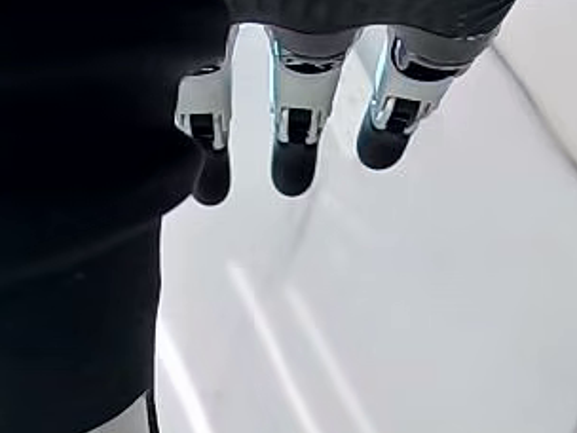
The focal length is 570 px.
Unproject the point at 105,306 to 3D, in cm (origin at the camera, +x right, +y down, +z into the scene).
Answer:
(-1.9, 0.9, 5.8)

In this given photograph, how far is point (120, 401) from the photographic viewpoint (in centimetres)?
6.3

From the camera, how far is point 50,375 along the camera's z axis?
2.26 inches

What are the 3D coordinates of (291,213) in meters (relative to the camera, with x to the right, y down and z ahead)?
(0.004, -0.002, 0.848)

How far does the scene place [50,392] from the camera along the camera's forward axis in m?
0.058

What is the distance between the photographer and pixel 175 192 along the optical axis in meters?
0.063

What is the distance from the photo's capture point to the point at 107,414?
6.3cm

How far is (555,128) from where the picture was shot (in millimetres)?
650

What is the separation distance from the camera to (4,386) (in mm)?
57

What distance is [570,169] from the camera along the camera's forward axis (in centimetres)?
71.8

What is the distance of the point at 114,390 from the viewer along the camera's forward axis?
0.205 ft

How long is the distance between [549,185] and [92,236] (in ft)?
2.438

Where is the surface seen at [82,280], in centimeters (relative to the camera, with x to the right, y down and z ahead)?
(-2.0, 0.6, 5.5)
